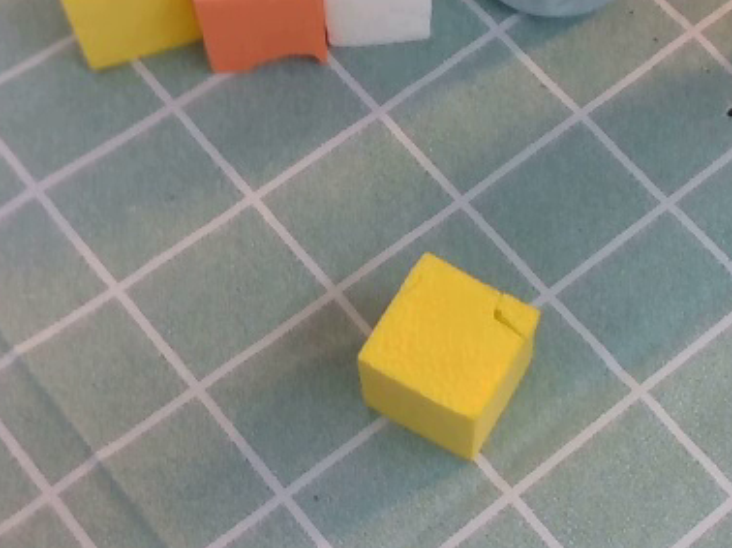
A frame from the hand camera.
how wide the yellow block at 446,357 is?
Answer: 0.040 m
